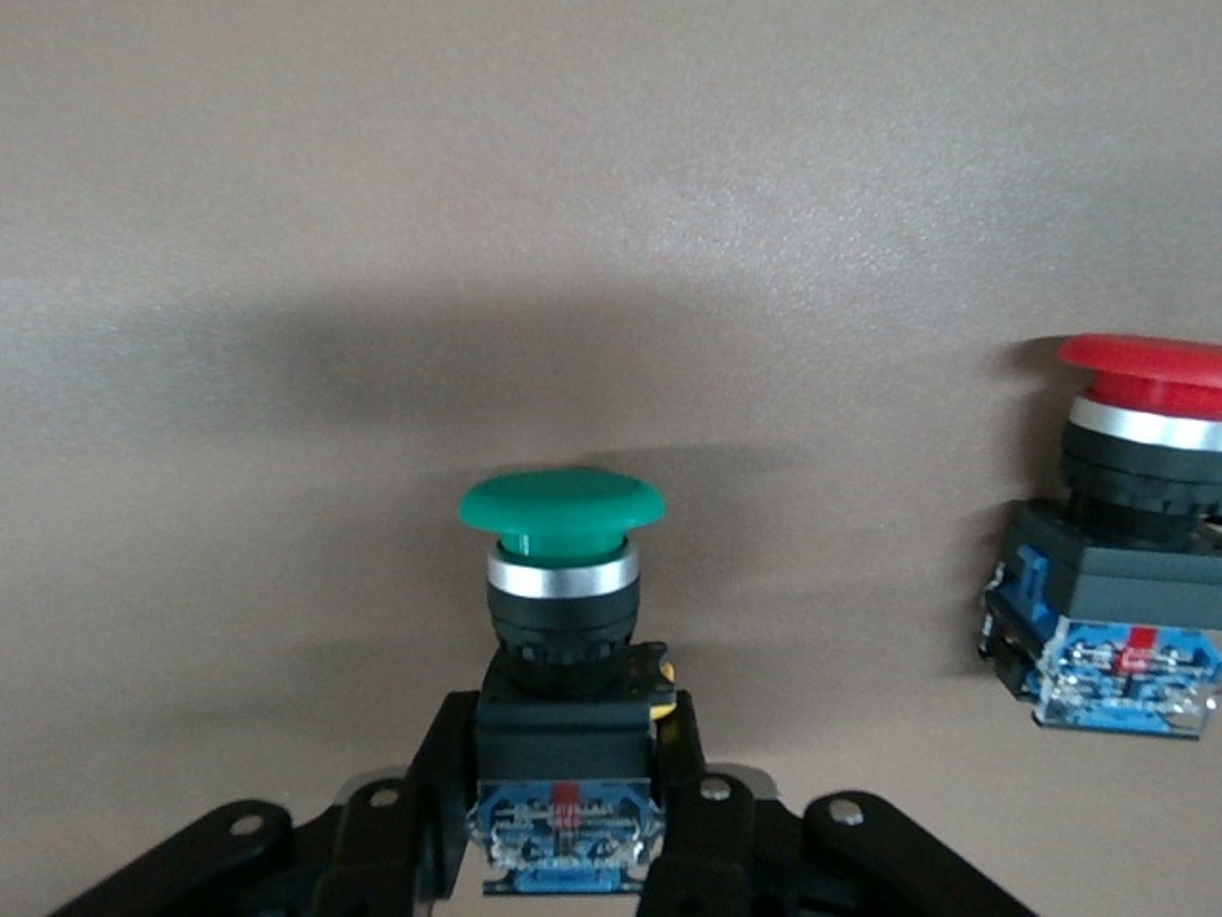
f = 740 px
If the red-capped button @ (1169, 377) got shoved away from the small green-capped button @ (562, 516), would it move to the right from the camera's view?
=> yes
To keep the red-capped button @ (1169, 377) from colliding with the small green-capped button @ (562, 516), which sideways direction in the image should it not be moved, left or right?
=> left
